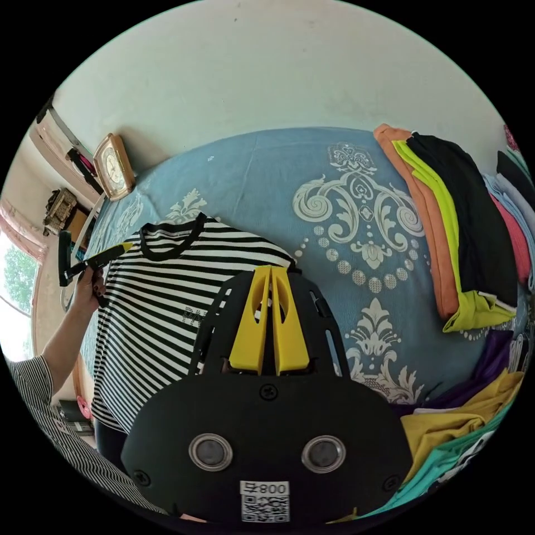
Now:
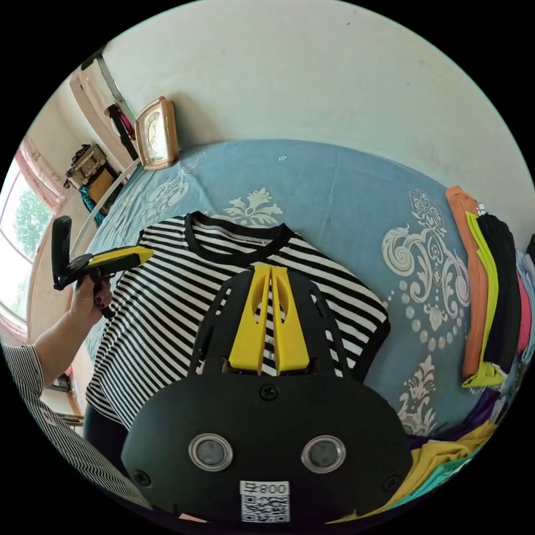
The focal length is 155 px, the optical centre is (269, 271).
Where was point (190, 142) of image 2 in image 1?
[143, 167]
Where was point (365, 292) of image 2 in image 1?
[269, 245]
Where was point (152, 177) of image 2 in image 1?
[117, 206]
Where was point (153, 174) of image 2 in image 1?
[118, 203]
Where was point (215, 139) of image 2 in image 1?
[162, 158]
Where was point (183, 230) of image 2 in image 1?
[139, 242]
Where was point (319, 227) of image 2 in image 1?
[234, 205]
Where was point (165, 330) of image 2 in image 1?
[134, 324]
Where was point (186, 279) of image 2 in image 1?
[144, 279]
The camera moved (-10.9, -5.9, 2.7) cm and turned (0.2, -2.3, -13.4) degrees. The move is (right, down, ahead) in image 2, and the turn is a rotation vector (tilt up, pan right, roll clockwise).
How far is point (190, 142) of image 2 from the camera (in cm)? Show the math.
In image 1: (143, 167)
Lens distortion: too large to triangulate
Estimated depth ≈ 52.8 cm
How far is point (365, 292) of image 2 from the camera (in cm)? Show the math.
In image 1: (269, 245)
Lens distortion: too large to triangulate
Estimated depth ≈ 17.9 cm
